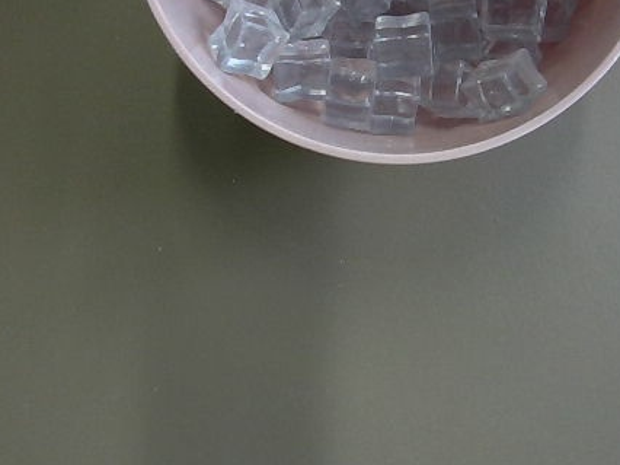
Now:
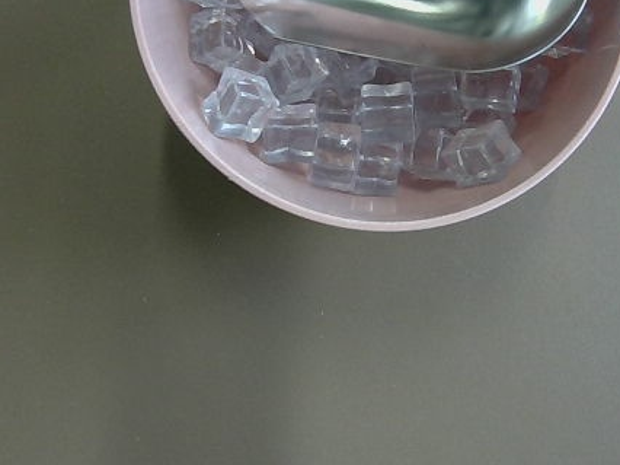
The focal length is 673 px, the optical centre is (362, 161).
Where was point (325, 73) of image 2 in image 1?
[337, 4]
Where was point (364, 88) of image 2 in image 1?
[379, 20]
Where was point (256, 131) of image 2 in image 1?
[266, 68]
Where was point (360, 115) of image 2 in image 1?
[374, 49]
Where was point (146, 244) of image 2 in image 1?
[161, 191]
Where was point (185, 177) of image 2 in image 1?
[199, 122]
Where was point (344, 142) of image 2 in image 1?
[358, 78]
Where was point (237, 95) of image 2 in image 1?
[244, 26]
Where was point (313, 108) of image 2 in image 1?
[325, 44]
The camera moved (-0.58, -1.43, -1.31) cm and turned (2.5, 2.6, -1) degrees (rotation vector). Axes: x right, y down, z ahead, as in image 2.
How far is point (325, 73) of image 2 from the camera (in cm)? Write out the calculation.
Same point in image 1: (337, 4)
Lens distortion: small
Corrected for the turn = (337, 4) rotated by (-2.5, -2.6, 1) degrees = (309, 34)
Parallax in y = 34 − 73 = -39 px
Pixels from centre = 34 − 161 = -127 px
Depth = (focal length × move down − pixels from centre × move ahead) ÷ parallax = (673 × (-1.43) − (-127) × (-1.31)) ÷ (-39) = (-962.39 − 166.37) ÷ (-39) = -1128.76 ÷ (-39) = 28.9 cm
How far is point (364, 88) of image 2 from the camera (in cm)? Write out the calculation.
Same point in image 1: (379, 20)
Lens distortion: small
Corrected for the turn = (379, 20) rotated by (-2.5, -2.6, 1) degrees = (351, 50)
Parallax in y = 50 − 88 = -38 px
Pixels from centre = 50 − 161 = -111 px
Depth = (focal length × move down − pixels from centre × move ahead) ÷ parallax = (673 × (-1.43) − (-111) × (-1.31)) ÷ (-38) = (-962.39 − 145.41) ÷ (-38) = -1107.8 ÷ (-38) = 29.2 cm
